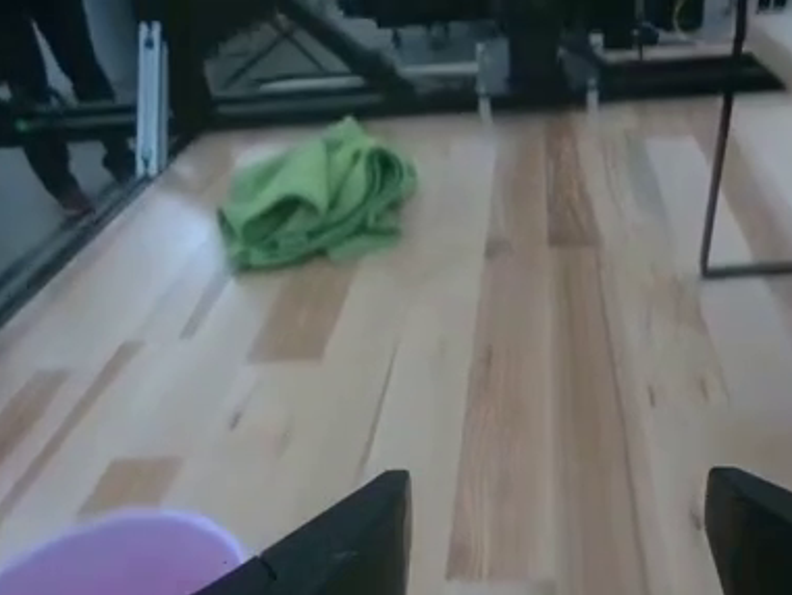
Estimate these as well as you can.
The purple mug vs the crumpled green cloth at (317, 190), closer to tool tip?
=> The purple mug
